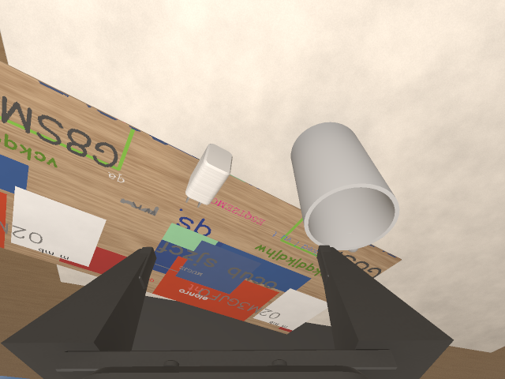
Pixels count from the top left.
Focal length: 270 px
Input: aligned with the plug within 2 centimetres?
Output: No
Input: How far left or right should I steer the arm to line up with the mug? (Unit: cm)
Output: 6.6 centimetres to the right
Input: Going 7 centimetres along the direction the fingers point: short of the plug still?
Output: Yes
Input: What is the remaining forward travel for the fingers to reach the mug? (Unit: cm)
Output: 6.6 centimetres
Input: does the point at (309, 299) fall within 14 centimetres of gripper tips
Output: No
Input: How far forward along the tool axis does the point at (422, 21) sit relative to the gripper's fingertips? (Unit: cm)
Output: 13.6 centimetres
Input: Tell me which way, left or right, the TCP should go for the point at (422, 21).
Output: Right
